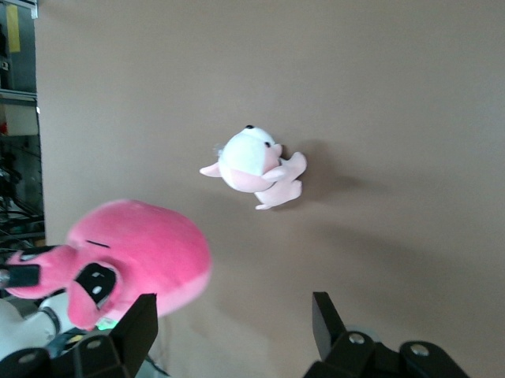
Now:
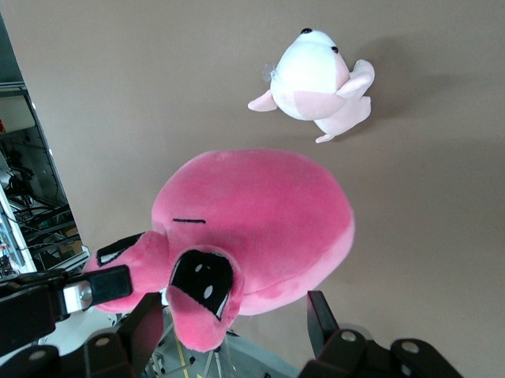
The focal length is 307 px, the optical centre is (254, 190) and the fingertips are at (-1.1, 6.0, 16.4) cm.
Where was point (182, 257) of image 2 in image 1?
[86, 266]
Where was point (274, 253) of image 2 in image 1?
[148, 278]
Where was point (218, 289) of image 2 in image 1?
[103, 290]
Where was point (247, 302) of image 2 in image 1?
[121, 307]
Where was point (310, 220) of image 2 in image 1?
[179, 263]
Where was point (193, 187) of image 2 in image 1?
[108, 222]
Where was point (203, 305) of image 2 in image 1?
[91, 297]
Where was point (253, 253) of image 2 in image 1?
[135, 274]
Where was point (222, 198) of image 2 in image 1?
[125, 235]
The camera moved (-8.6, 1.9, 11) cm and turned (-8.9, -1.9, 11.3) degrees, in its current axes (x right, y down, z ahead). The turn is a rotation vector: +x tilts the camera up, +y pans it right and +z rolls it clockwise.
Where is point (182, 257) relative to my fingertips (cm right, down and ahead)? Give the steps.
Match in image 1: (86, 266)
Lens distortion: small
Without the rotation = (86, 266) rotated by (8.9, 1.9, -11.3) degrees = (117, 245)
Disparity in x = 117 - 182 = -65 px
Pixels from centre = 117 - 254 = -137 px
Depth = (focal length * move right - pixels from centre * move ahead) / disparity = (307 * (-8.6) - (-137) * 11) / (-65) = (-2640.2 - (-1507)) / (-65) = -1133.2 / (-65) = 17.4 cm
Right of the camera = (x - centre x) * depth / focal length = (182 - 254) * 17.4 / 307 = -4.1 cm
Down from the camera = (y - centre y) * depth / focal length = (257 - 190) * 17.4 / 307 = 3.8 cm
Offset = (right, down, depth) - fingertips = (-4.1, 3.8, 17.4) - (-1.1, 6.0, 16.4) = (-3.0, -2.2, 1.0) cm
Between the fingers? no
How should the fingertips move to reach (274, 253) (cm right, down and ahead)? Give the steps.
Match in image 1: (148, 278)
Lens distortion: small
Without the rotation = (148, 278) rotated by (8.9, 1.9, -11.3) degrees = (177, 245)
Disparity in x = 177 - 274 = -97 px
Pixels from centre = 177 - 254 = -77 px
Depth = (focal length * move right - pixels from centre * move ahead) / disparity = (307 * (-8.6) - (-77) * 11) / (-97) = (-2640.2 - (-847)) / (-97) = -1793.2 / (-97) = 18.5 cm
Right of the camera = (x - centre x) * depth / focal length = (274 - 254) * 18.5 / 307 = 1.2 cm
Down from the camera = (y - centre y) * depth / focal length = (253 - 190) * 18.5 / 307 = 3.8 cm
Offset = (right, down, depth) - fingertips = (1.2, 3.8, 18.5) - (-1.1, 6.0, 16.4) = (2.3, -2.2, 2.1) cm
Between the fingers? no
